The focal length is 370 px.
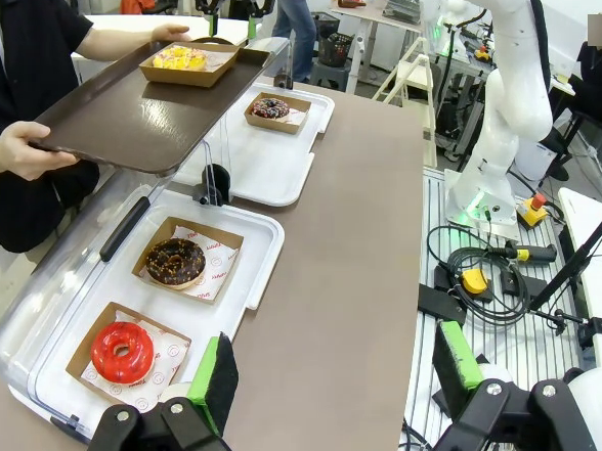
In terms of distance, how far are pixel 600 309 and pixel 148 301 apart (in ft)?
3.34

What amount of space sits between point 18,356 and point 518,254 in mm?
1017

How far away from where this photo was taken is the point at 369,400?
0.47 meters

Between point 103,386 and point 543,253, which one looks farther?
point 543,253

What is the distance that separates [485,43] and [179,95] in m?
2.49

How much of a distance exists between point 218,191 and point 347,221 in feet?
0.81

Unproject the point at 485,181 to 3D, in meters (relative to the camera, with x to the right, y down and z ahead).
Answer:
(0.486, -0.116, 0.890)

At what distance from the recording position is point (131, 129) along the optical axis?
466 mm

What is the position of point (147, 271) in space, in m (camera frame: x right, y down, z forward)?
(-0.242, 0.073, 0.551)

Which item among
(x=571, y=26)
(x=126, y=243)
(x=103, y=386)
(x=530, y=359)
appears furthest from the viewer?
(x=571, y=26)

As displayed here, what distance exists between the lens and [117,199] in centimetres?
42.7

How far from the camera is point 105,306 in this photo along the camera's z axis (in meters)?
0.48

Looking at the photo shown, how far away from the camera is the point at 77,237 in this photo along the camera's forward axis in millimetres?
383

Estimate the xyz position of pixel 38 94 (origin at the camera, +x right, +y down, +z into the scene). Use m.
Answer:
(-0.480, -0.240, 0.528)

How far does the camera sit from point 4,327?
0.974 ft

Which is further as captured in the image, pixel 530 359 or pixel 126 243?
pixel 530 359

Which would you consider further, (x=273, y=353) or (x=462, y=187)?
(x=462, y=187)

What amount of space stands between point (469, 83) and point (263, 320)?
2602 mm

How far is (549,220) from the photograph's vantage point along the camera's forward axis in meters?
1.00

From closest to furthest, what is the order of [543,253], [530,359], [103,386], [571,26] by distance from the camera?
1. [103,386]
2. [530,359]
3. [543,253]
4. [571,26]

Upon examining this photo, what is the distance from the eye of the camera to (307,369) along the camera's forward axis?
49.7cm

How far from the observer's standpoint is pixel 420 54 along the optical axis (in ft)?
6.00

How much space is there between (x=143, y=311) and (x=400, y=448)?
0.48 m
